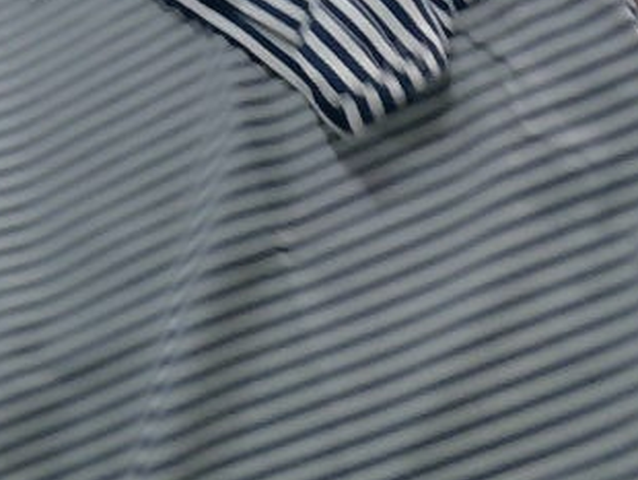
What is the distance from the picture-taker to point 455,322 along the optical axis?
0.245m

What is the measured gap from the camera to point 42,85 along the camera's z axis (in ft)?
0.993

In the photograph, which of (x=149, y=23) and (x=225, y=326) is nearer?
(x=225, y=326)

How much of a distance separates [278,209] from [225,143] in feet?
0.088

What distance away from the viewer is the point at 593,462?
224 mm

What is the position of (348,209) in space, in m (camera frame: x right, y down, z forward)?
(0.008, -0.008, 0.262)

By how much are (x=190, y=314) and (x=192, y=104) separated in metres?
0.063

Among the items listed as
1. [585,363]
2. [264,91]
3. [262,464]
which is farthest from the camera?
[264,91]

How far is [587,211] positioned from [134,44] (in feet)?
0.480

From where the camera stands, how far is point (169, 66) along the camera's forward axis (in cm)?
28.9

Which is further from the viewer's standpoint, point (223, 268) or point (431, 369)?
point (223, 268)

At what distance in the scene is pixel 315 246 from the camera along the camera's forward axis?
26.2 centimetres

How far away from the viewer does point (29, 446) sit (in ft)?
0.911

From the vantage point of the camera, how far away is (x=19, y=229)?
0.965 ft

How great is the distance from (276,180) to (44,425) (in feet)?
0.318

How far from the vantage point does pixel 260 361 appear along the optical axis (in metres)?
0.260

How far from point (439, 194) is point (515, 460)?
0.072m

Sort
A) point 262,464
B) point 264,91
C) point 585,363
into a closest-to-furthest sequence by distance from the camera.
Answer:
1. point 585,363
2. point 262,464
3. point 264,91

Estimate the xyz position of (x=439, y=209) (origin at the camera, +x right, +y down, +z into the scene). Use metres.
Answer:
(0.032, -0.008, 0.253)

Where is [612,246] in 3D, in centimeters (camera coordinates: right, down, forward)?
(7.4, 0.2, 23.6)

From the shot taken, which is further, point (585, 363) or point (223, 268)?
point (223, 268)

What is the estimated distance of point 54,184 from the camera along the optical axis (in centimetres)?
29.4
